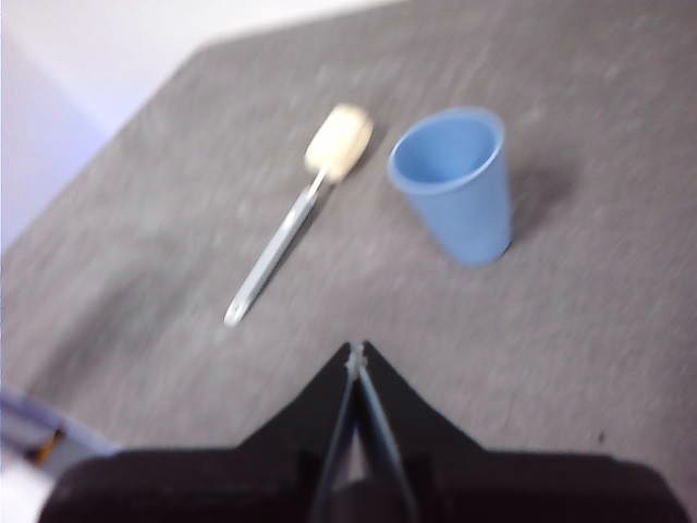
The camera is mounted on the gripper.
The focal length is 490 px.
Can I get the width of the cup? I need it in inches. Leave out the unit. 3
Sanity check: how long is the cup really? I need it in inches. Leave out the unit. 5
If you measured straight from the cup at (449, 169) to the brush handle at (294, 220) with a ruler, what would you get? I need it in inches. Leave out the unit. 8
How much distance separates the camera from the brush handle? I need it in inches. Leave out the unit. 21
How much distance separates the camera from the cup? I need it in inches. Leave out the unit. 16
